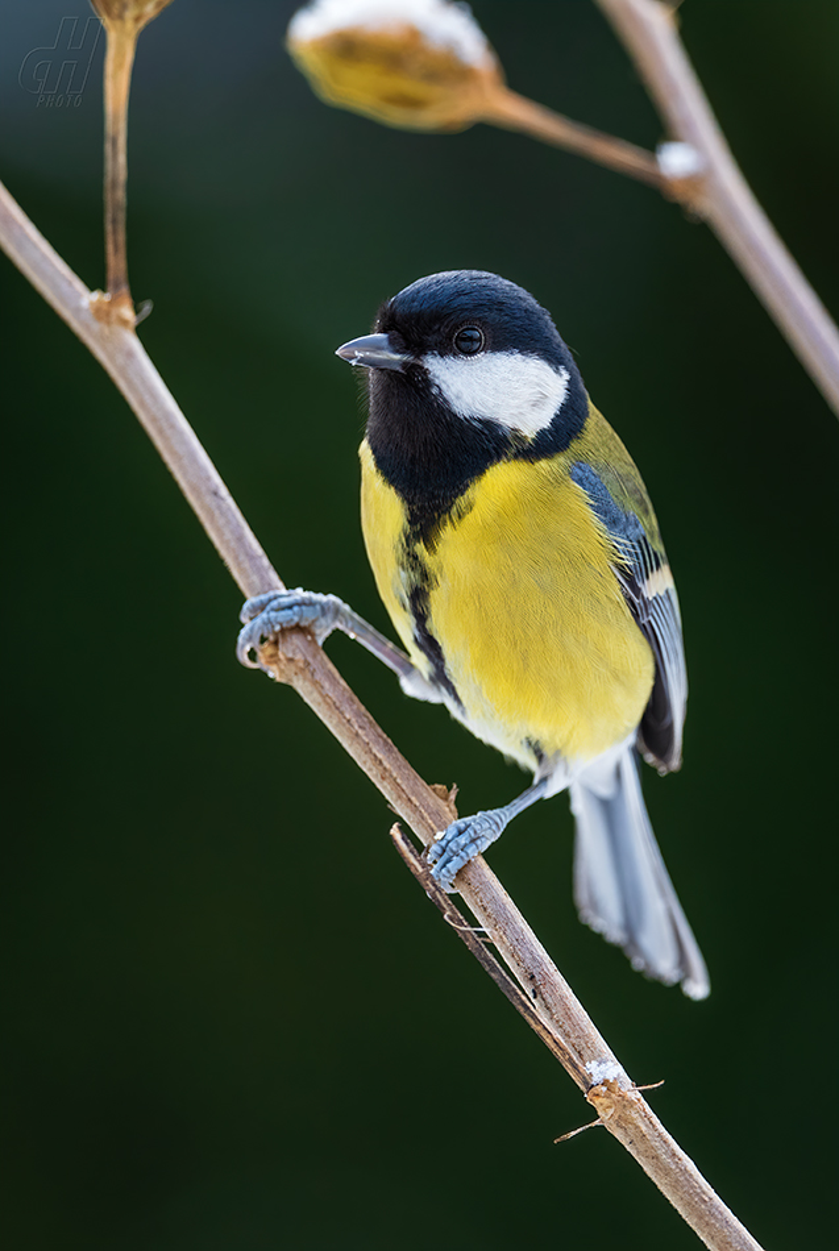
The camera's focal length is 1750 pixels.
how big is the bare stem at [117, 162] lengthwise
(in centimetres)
The longest side of the bare stem at [117, 162] is approximately 4.1 centimetres.
